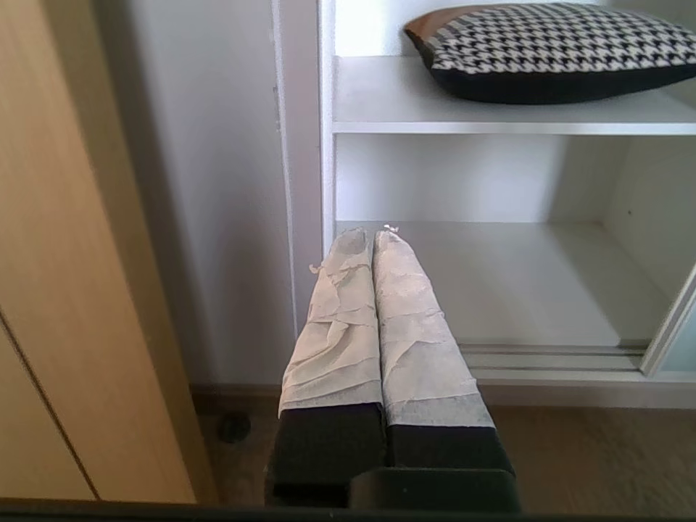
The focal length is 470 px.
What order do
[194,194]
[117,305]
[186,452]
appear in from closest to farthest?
[117,305]
[186,452]
[194,194]

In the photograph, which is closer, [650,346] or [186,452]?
[186,452]

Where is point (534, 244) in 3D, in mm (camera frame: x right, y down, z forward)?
(491, -43, 1275)

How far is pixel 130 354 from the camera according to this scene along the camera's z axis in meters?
0.35

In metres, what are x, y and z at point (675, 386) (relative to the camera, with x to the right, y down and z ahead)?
(0.615, 0.237, 0.915)

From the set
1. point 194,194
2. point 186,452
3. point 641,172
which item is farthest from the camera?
point 641,172

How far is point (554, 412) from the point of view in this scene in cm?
92.9

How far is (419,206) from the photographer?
4.367 feet

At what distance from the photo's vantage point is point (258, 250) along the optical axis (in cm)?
69.1

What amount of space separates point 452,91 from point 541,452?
64.6 centimetres

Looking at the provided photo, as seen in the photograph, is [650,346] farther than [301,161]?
Yes

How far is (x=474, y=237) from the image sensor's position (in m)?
1.30

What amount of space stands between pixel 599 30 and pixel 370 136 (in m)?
0.57

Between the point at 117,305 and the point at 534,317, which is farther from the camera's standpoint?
the point at 534,317

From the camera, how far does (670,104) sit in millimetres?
795

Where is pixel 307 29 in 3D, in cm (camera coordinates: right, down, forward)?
(-4.4, -25.1, 51.2)

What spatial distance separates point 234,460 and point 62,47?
0.78 m

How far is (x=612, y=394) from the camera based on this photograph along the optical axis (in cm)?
92.1

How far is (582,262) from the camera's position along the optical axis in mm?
1210

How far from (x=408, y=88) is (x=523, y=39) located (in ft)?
0.69

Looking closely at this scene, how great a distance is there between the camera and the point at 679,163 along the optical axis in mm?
1046

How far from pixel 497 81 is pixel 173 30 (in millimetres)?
466

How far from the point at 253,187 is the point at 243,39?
0.18 m
